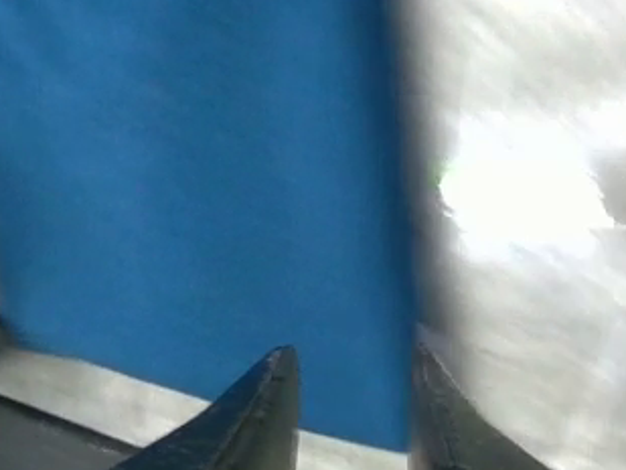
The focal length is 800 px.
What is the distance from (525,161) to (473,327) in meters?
0.048

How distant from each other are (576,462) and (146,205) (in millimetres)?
160

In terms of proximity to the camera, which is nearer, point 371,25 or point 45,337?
point 371,25

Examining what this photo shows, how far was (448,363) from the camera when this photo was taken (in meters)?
0.216

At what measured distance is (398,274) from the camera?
214mm

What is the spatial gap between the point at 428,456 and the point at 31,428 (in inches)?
13.70

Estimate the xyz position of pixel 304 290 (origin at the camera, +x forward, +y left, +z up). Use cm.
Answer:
(23.4, 0.2, -1.6)

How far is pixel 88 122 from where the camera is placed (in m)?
0.284

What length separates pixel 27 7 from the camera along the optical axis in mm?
289

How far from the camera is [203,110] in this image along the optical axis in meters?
0.242

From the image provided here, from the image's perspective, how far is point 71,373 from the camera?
36.2 cm

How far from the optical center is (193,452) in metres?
0.095

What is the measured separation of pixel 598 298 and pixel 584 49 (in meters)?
0.057

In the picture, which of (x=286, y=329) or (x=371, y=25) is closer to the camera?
(x=371, y=25)

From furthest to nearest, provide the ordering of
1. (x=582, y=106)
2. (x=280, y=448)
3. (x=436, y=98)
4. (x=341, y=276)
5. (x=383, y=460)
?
1. (x=383, y=460)
2. (x=341, y=276)
3. (x=436, y=98)
4. (x=582, y=106)
5. (x=280, y=448)

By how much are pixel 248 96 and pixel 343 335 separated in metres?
0.073

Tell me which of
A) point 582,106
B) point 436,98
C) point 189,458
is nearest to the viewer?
point 189,458

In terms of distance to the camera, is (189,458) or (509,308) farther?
(509,308)

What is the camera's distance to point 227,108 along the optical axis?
235 millimetres

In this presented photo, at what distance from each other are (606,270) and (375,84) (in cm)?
7.2

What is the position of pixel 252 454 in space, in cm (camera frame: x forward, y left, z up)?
(10.0, 0.8, -2.8)

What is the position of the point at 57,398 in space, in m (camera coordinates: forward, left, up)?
(0.378, 0.118, -0.076)

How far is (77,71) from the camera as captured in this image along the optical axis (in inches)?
11.03
